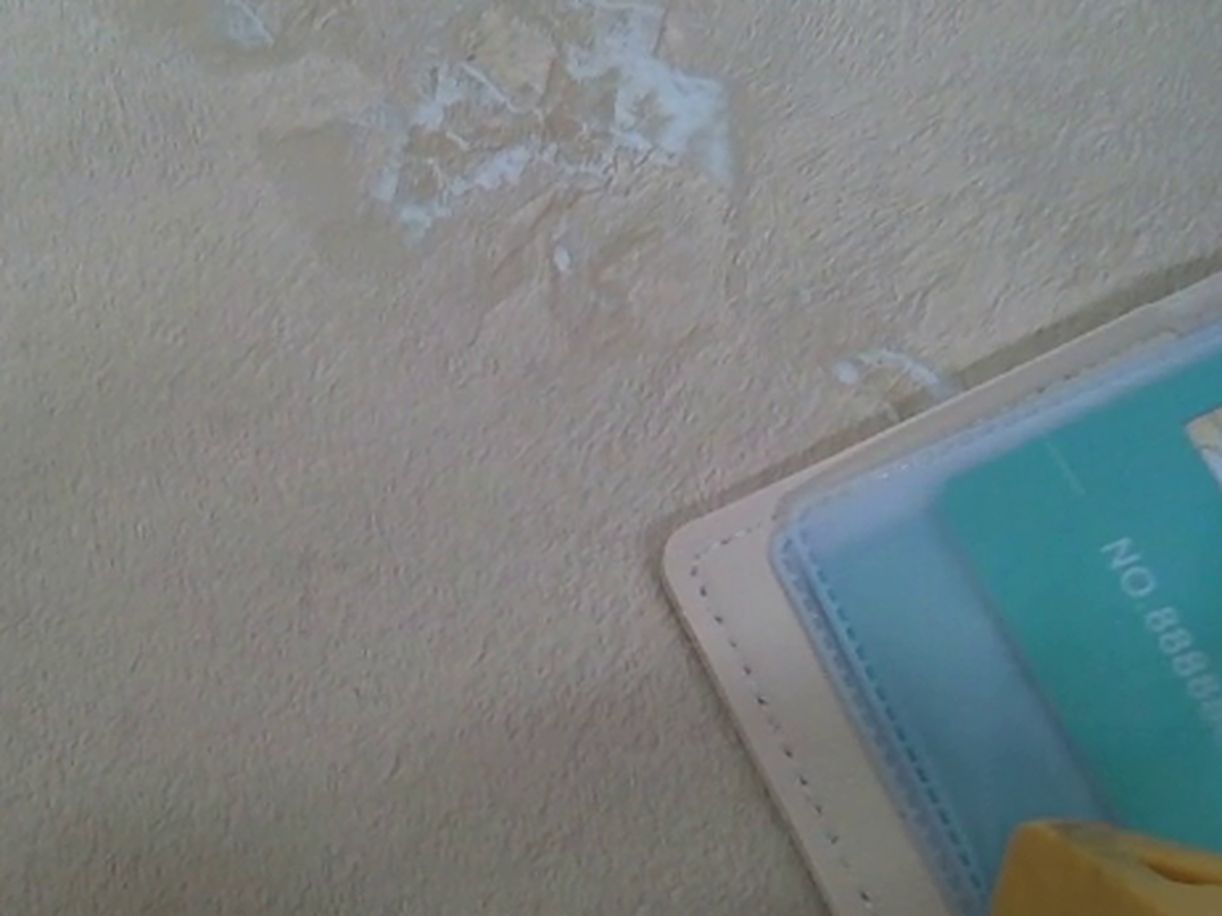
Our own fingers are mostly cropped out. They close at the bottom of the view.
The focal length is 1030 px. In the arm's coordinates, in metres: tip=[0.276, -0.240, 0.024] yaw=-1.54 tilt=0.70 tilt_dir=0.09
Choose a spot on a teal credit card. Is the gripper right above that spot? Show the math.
Teal credit card: pixel (1141, 539)
Where the gripper would land: (477, 869)
Gap right in the image ≈ 0.067 m
Gap up in the image ≈ 0.033 m
Image right, in the arm's axes = (cos(yaw), sin(yaw)) = (cos(-1.54), sin(-1.54)) = (0.031, -1.000)
Image up, in the arm's axes = (-sin(yaw), cos(yaw)) = (1.000, 0.031)
Move = gap right · image right + gap up · image up = 0.067 · (0.031, -1.000) + 0.033 · (1.000, 0.031) = (0.035, -0.066) m
Target = tip + move = (0.276, -0.240) + (0.035, -0.066) = (0.311, -0.306) m
Length of the move = √(0.035² + (-0.066)²) = 0.075 m
Lined up (within 0.02 m)? 0.075 ≥ 0.02, so no
